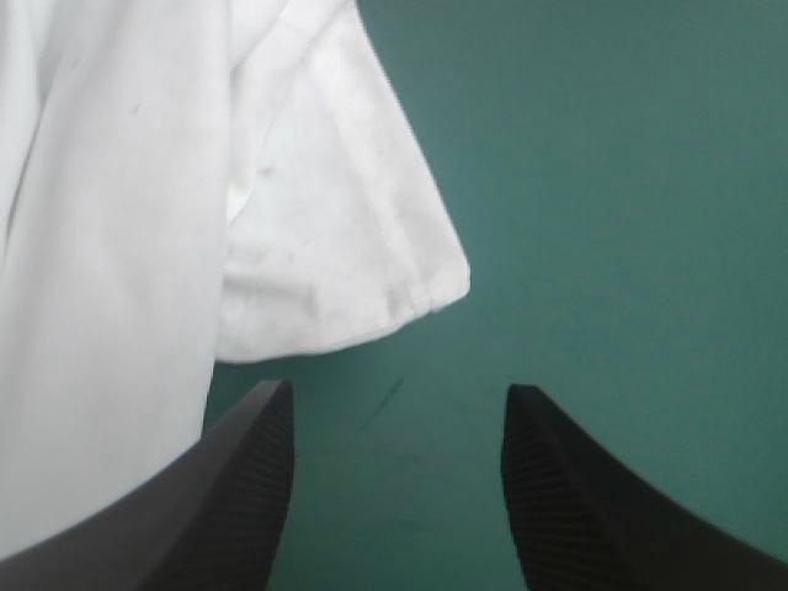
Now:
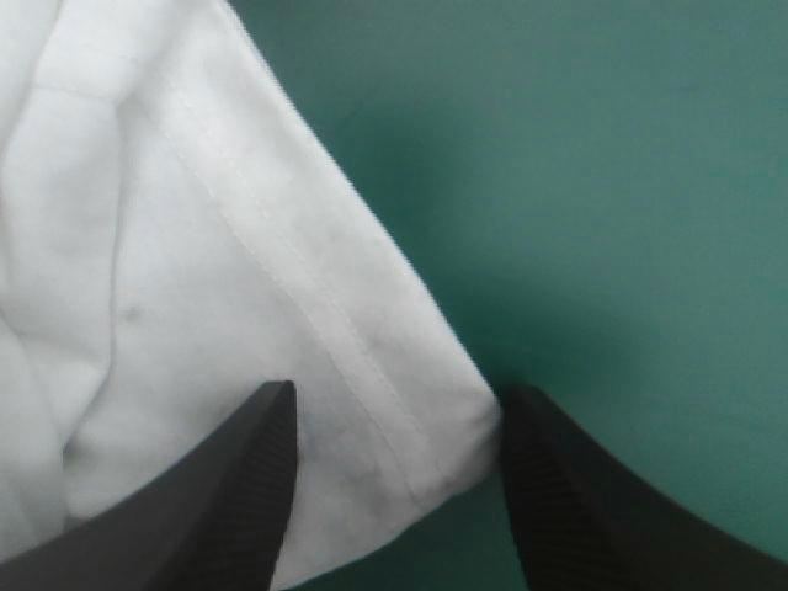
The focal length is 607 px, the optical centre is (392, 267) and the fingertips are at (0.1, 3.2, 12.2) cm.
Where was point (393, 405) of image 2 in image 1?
[406, 252]
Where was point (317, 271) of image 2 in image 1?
[378, 164]
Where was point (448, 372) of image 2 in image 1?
[441, 237]
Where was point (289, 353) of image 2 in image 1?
[352, 212]
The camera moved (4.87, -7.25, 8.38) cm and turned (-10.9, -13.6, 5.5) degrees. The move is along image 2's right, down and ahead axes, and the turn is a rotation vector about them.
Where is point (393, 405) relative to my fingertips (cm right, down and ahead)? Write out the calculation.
Match in image 1: (406, 252)
Lens distortion: small
Corrected for the turn = (406, 252) rotated by (10.9, 13.6, -5.5) degrees = (549, 123)
Parallax in y = 123 - 405 = -282 px
Pixels from centre = 123 - 267 = -144 px
Depth = (focal length * move down - pixels from centre * move ahead) / parallax = (607 * (-7.25) - (-144) * 8.38) / (-282) = (-4400.75 - (-1206.72)) / (-282) = -3194.03 / (-282) = 11.3 cm
Right of the camera = (x - centre x) * depth / focal length = (393 - 392) * 11.3 / 607 = 0.0 cm
Down from the camera = (y - centre y) * depth / focal length = (405 - 267) * 11.3 / 607 = 2.6 cm
From the fingertips = (right, down, depth) - fingertips = (0.0, 2.6, 11.3) - (0.1, 3.2, 12.2) = (-0.1, -0.6, -0.9) cm
Between the fingers? yes
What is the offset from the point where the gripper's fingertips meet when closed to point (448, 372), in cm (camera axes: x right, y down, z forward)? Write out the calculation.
Match in image 1: (441, 237)
Lens distortion: small
Corrected for the turn = (441, 237) rotated by (10.9, 13.6, -5.5) degrees = (586, 101)
Parallax in y = 101 - 372 = -271 px
Pixels from centre = 101 - 267 = -166 px
Depth = (focal length * move down - pixels from centre * move ahead) / parallax = (607 * (-7.25) - (-166) * 8.38) / (-271) = (-4400.75 - (-1391.08)) / (-271) = -3009.67 / (-271) = 11.1 cm
Right of the camera = (x - centre x) * depth / focal length = (448 - 392) * 11.1 / 607 = 1.0 cm
Down from the camera = (y - centre y) * depth / focal length = (372 - 267) * 11.1 / 607 = 1.9 cm
From the fingertips = (right, down, depth) - fingertips = (1.0, 1.9, 11.1) - (0.1, 3.2, 12.2) = (0.9, -1.3, -1.1) cm
Between the fingers? maybe
